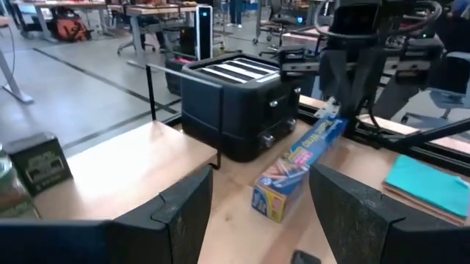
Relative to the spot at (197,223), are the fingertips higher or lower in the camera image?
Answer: Higher
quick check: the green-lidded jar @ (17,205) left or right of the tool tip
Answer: Left
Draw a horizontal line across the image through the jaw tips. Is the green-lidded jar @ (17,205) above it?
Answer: No
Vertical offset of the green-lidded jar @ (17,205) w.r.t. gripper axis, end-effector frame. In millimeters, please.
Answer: Down by 107 millimetres
